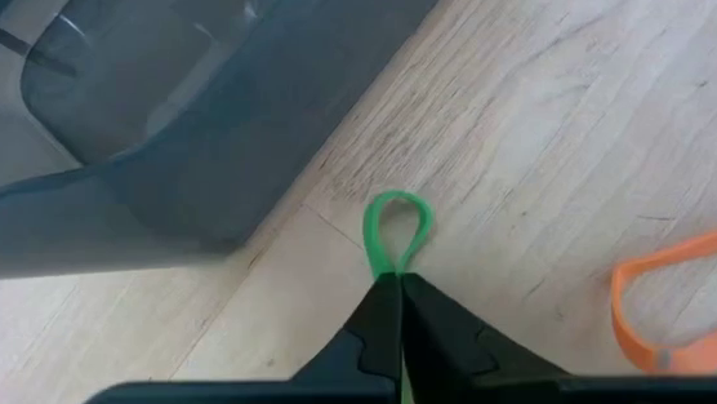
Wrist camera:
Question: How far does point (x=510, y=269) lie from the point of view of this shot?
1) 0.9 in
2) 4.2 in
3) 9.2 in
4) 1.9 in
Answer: 2)

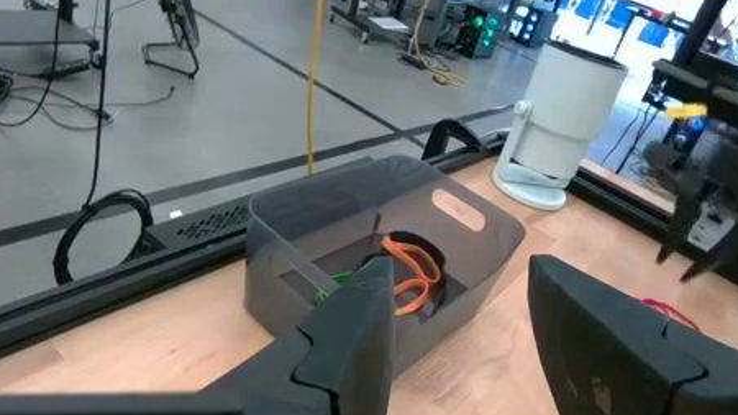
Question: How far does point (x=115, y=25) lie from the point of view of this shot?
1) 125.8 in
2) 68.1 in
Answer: 1)

